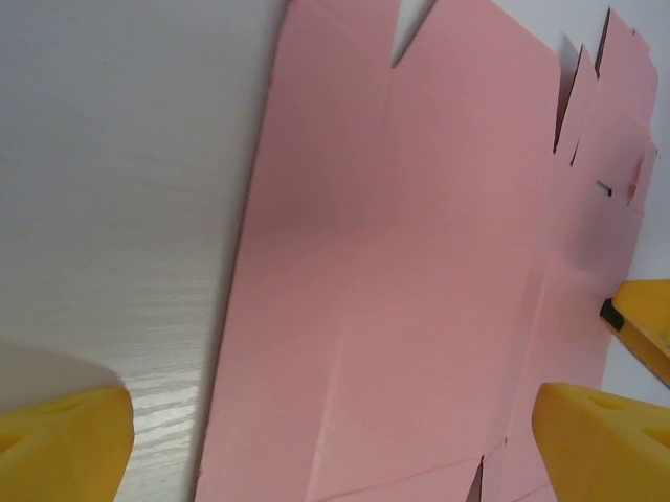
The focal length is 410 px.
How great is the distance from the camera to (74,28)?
0.08 m

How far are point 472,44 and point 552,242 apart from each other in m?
0.12

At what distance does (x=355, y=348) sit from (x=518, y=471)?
0.576 feet

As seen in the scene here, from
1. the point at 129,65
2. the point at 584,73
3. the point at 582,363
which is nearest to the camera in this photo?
the point at 129,65

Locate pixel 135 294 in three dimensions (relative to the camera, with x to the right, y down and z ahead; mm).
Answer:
(-43, 10, 91)

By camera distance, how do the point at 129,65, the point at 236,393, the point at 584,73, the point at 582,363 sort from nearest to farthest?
the point at 129,65, the point at 236,393, the point at 584,73, the point at 582,363

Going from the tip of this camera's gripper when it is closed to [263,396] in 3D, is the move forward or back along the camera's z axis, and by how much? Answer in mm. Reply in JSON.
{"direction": "forward", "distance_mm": 22}

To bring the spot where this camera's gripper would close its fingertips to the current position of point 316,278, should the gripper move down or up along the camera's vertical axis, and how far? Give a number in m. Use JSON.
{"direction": "up", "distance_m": 0.026}

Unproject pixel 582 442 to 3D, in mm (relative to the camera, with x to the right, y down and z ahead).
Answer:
(48, 36, 77)

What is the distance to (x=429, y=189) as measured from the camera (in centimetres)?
14.6

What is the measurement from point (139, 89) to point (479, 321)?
158 millimetres

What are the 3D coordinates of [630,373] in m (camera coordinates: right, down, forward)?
(0.254, 0.104, 0.344)

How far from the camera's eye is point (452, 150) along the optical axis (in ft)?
0.50

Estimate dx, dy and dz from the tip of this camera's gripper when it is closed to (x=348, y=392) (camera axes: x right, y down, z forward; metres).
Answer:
(0.004, 0.013, 0.044)

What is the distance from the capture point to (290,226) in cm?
11.2

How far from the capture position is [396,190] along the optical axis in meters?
0.14

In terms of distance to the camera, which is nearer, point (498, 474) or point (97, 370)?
point (97, 370)

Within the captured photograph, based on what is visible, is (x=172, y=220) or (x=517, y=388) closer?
(x=172, y=220)

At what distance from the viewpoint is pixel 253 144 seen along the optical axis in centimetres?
10.2

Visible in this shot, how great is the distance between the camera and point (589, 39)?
0.679 ft

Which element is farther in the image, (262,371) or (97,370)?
(262,371)

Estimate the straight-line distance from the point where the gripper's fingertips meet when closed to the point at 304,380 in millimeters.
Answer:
33

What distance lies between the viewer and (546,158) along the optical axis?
19.7 centimetres

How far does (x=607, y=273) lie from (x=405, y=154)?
0.22 meters

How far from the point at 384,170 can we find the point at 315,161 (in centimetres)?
2.7

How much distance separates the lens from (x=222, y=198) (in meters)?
0.10

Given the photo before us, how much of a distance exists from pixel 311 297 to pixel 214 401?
3.8cm
